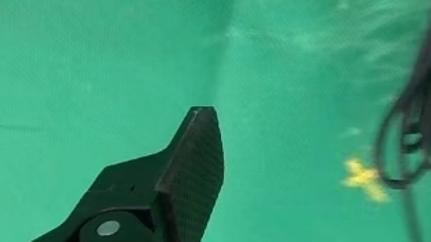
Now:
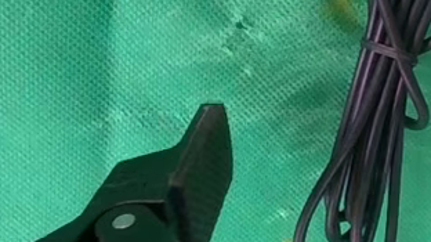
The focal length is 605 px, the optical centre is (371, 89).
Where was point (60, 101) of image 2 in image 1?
[193, 15]
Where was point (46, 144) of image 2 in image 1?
[177, 50]
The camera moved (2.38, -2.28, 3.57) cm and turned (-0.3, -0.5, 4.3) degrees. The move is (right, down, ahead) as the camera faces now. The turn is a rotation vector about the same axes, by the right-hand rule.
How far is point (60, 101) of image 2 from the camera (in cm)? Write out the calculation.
Match in image 1: (193, 15)
Lens distortion: small
Corrected for the turn = (193, 15) rotated by (0.3, 0.5, -4.3) degrees = (193, 25)
Disparity in x = 193 − 60 = 133 px
Pixels from centre = 193 − 371 = -178 px
Depth = (focal length × move right − pixels from centre × move ahead) ÷ disparity = (605 × 2.38 − (-178) × 3.57) ÷ 133 = (1439.9 − (-635.46)) ÷ 133 = 2075.36 ÷ 133 = 15.6 cm
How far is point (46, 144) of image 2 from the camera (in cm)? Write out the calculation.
Match in image 1: (177, 50)
Lens distortion: small
Corrected for the turn = (177, 50) rotated by (0.3, 0.5, -4.3) degrees = (180, 61)
Disparity in x = 180 − 46 = 134 px
Pixels from centre = 180 − 371 = -191 px
Depth = (focal length × move right − pixels from centre × move ahead) ÷ disparity = (605 × 2.38 − (-191) × 3.57) ÷ 134 = (1439.9 − (-681.87)) ÷ 134 = 2121.77 ÷ 134 = 15.8 cm
